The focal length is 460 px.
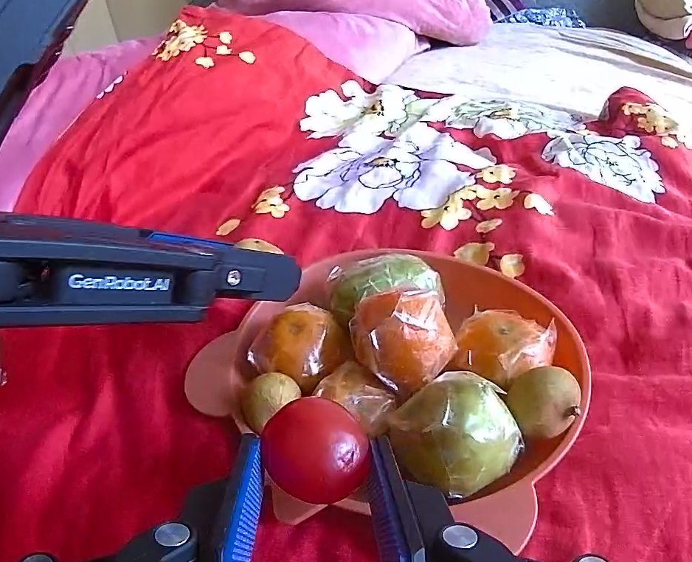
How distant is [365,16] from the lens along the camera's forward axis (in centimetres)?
72.2

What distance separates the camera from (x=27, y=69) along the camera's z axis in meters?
0.084

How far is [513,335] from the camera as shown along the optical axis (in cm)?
16.6

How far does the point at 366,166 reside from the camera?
1.141 feet

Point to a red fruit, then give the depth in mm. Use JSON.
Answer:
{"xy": [317, 457], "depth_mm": 108}

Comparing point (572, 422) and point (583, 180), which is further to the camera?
point (583, 180)

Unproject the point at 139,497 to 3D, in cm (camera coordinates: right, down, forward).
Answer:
(-8.5, 8.8, 15.7)

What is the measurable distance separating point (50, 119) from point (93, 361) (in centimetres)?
28.0

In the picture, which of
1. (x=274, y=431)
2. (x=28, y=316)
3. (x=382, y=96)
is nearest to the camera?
(x=28, y=316)

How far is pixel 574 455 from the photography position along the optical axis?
141 millimetres

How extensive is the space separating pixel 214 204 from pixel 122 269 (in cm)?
24.9

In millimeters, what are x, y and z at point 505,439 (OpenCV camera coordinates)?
(49, 46, 125)

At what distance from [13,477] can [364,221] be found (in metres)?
0.249

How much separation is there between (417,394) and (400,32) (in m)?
0.812

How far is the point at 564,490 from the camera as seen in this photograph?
12.9 cm

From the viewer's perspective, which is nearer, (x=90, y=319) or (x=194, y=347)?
(x=90, y=319)

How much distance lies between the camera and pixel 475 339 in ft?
0.560

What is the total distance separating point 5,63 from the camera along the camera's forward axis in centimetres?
7.6
